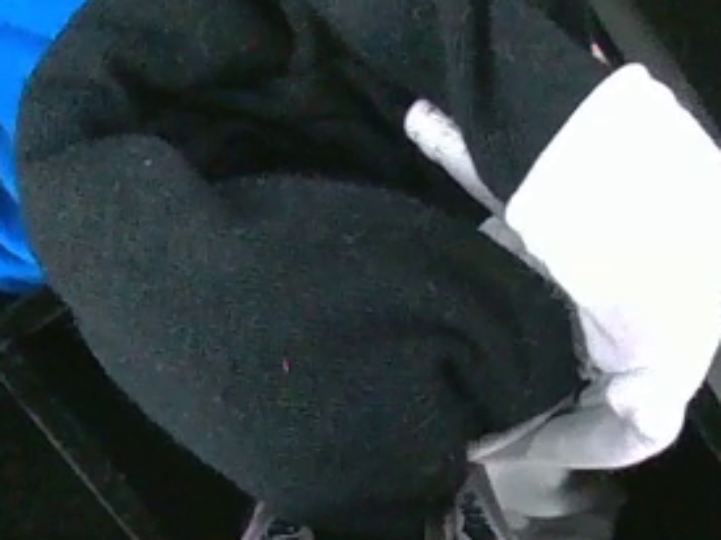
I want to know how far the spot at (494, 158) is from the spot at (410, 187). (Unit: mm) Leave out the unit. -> 14
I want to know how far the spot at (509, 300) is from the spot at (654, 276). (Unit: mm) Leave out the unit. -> 14
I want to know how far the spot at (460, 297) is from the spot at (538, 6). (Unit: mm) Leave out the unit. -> 28
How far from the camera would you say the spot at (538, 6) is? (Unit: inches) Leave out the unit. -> 4.0
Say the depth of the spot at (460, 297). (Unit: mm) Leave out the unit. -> 108
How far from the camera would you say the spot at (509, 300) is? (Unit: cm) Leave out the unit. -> 10.9
